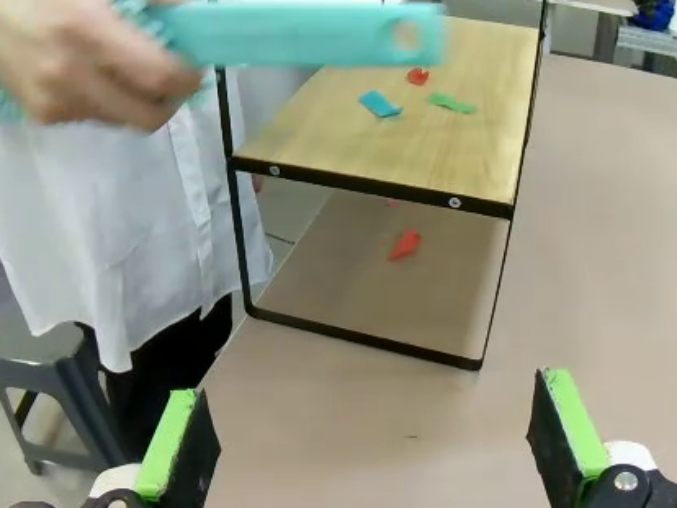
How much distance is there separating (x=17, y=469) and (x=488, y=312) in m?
1.301

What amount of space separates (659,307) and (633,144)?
0.339 metres

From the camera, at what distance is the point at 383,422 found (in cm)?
42.6

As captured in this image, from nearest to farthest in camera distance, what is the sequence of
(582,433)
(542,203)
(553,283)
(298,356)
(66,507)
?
(582,433), (298,356), (553,283), (542,203), (66,507)

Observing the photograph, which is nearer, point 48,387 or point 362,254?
point 362,254

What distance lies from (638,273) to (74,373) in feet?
3.220

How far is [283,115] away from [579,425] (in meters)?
0.388

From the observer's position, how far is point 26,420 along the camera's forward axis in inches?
52.53

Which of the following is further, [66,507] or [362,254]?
[66,507]

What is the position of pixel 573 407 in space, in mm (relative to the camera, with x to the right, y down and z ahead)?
(51, 34, 119)

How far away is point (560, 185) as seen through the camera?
2.196 ft

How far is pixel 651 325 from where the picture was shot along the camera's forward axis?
489mm

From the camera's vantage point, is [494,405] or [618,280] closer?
[494,405]

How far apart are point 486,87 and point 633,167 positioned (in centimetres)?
33.0

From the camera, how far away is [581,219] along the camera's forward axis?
61.7cm

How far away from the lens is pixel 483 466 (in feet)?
1.290

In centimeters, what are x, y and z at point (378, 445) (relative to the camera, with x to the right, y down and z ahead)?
(2.9, 13.7, 41.1)

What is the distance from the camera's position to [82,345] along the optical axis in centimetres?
109.3

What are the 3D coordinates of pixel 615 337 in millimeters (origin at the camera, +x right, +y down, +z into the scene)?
(243, 76, 481)

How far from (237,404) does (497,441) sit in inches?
7.72

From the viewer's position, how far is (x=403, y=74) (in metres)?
0.523

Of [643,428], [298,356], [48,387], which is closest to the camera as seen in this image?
[643,428]

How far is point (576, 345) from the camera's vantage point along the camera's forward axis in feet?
1.562
